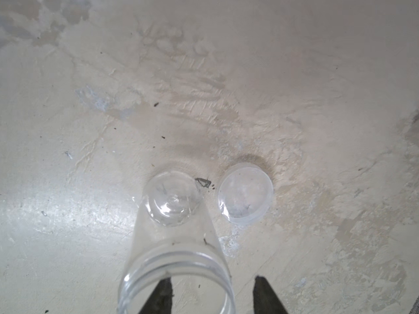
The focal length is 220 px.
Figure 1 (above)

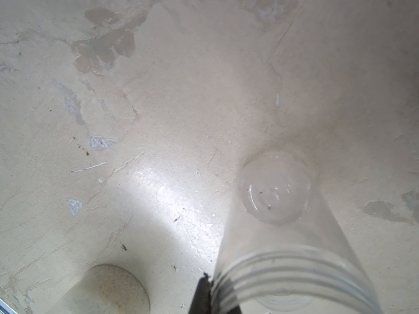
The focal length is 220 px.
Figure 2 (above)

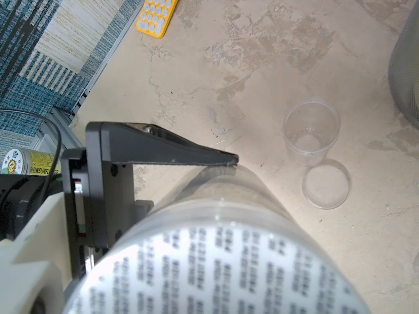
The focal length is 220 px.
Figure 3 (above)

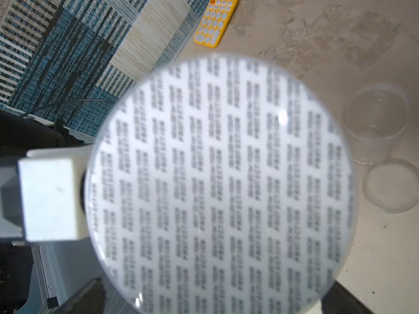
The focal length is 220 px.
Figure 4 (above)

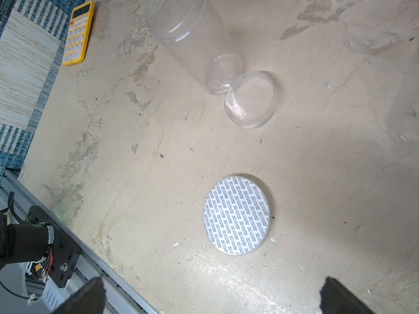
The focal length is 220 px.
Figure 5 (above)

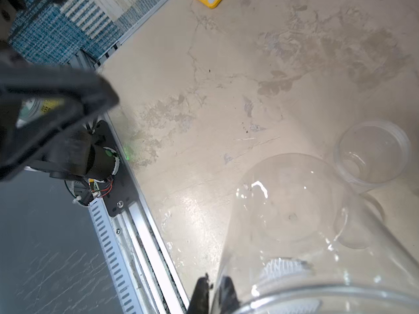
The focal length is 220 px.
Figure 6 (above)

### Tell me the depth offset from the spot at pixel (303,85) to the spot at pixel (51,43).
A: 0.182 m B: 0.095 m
A: 0.182 m

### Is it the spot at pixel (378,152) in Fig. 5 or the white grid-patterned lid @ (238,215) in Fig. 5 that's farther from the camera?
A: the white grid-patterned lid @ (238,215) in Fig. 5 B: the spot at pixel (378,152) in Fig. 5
A: the white grid-patterned lid @ (238,215) in Fig. 5

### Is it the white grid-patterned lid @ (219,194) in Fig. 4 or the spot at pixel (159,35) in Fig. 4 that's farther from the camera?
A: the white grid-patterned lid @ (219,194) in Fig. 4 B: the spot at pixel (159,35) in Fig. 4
B: the spot at pixel (159,35) in Fig. 4

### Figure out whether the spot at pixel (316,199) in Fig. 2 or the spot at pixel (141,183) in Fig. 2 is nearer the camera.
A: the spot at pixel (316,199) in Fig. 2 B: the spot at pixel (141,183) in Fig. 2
A: the spot at pixel (316,199) in Fig. 2

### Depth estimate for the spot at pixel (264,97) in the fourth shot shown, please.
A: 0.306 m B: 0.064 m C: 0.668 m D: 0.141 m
B: 0.064 m

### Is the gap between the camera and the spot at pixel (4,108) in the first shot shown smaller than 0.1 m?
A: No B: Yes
A: No

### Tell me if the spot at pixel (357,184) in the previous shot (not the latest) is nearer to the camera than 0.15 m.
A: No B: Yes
A: No

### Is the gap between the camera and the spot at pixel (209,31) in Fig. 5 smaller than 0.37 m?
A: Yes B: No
A: Yes

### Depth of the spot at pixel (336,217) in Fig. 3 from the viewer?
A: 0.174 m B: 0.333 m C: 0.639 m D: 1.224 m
B: 0.333 m

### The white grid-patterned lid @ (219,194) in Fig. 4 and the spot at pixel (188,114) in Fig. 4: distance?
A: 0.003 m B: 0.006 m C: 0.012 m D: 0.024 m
D: 0.024 m

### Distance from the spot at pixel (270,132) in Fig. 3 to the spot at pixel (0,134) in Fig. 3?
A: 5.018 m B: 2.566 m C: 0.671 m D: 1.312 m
C: 0.671 m

